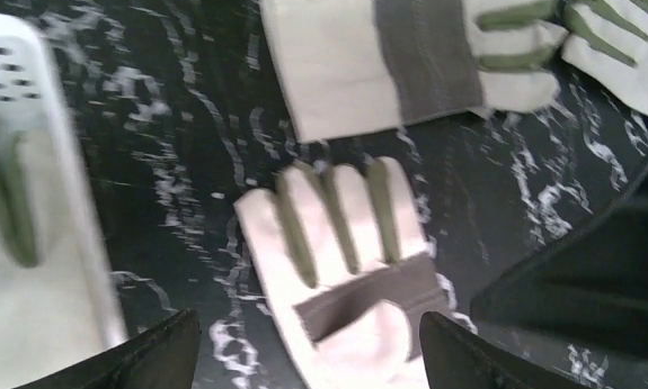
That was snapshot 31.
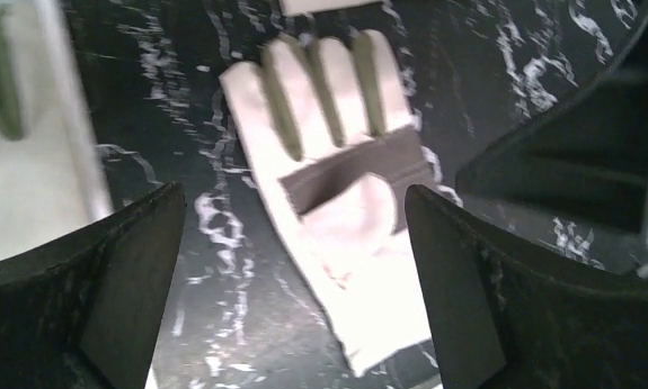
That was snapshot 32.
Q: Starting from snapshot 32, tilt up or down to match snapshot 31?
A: Up.
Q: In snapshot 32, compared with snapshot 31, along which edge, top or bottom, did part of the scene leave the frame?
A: Top.
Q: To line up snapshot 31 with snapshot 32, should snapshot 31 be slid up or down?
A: Up.
